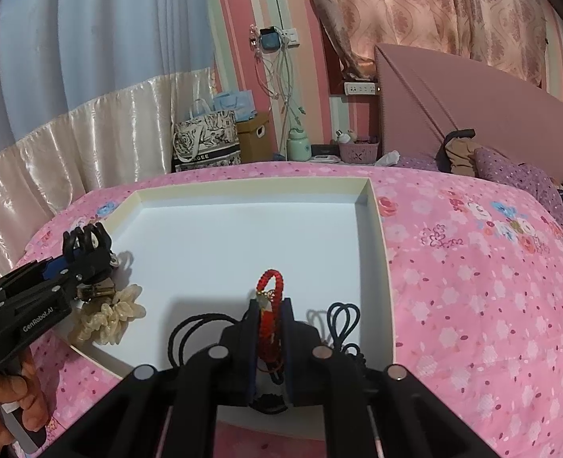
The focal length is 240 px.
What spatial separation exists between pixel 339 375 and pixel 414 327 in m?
0.119

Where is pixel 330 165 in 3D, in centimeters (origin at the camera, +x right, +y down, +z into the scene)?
(7.1, -9.1, 33.8)

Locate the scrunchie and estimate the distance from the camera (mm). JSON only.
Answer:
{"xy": [113, 319], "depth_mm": 156}

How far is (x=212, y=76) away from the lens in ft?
3.411

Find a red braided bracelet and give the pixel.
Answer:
[270,287]

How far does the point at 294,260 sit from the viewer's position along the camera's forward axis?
8.48 inches

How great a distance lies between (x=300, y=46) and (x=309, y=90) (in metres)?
0.231

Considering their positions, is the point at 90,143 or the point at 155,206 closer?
the point at 155,206

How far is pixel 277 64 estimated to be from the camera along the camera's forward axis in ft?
3.176

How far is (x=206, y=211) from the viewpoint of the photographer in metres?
0.299

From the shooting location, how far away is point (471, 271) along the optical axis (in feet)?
0.538

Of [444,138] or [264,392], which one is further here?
[444,138]

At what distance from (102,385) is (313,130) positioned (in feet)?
4.024

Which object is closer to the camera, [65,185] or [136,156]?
[65,185]

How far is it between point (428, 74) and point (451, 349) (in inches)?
44.39

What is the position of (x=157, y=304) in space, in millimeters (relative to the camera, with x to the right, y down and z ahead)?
(-111, 67, 192)

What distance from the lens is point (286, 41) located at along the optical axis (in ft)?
2.876

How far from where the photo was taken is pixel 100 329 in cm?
15.1

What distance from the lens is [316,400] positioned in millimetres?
60
